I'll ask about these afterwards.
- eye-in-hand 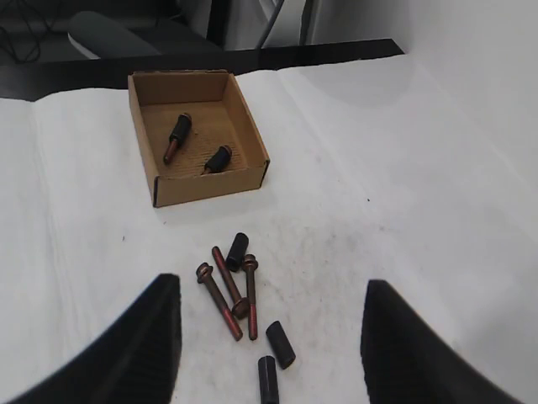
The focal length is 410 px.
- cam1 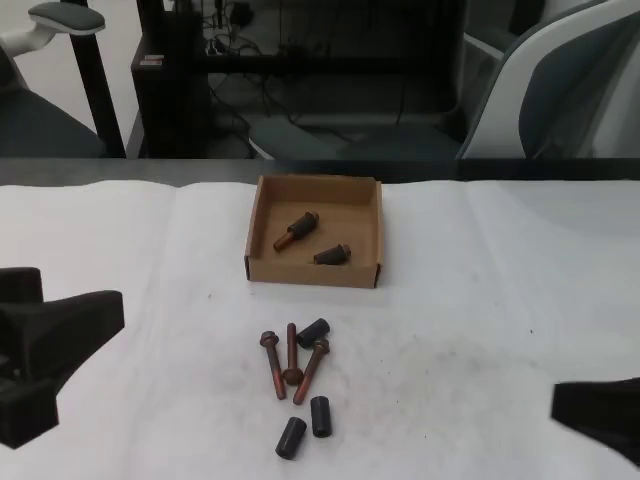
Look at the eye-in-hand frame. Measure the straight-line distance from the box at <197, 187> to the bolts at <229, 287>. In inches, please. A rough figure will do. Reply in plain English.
Roughly 4 inches in a straight line.
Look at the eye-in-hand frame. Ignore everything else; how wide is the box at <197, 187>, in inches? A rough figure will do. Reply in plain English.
Approximately 5 inches.
